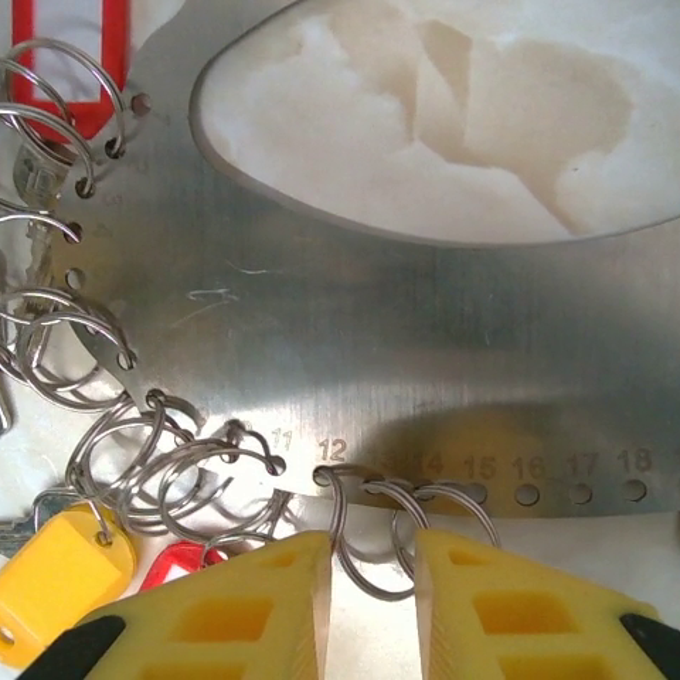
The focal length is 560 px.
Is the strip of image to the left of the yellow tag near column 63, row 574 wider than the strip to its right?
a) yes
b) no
b)
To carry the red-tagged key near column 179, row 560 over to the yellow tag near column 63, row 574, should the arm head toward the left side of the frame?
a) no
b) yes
b)
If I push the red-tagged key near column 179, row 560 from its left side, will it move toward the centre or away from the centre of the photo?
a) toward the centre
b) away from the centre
a)
